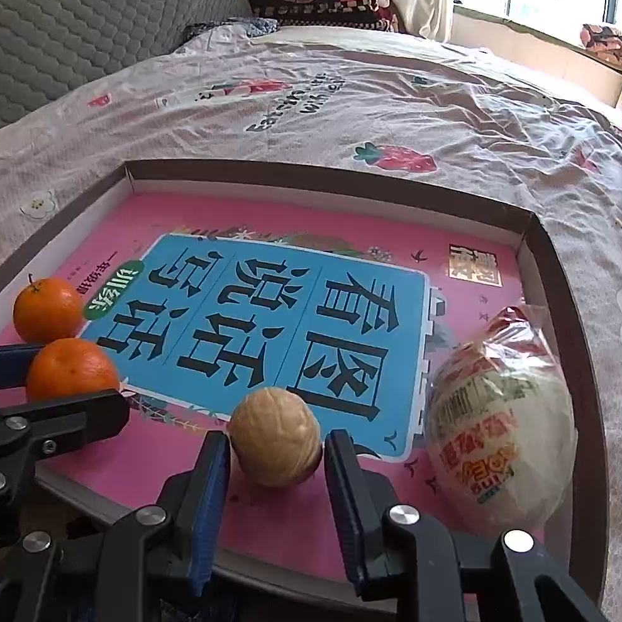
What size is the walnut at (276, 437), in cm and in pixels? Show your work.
Actual size ≈ 3.2 cm
Opposite edges: (257, 389), (295, 485)
Apparent size = √((295 − 257)² + (485 − 389)²) = 103 px
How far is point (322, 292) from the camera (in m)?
0.194
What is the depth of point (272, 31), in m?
1.052
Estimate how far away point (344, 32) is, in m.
1.020
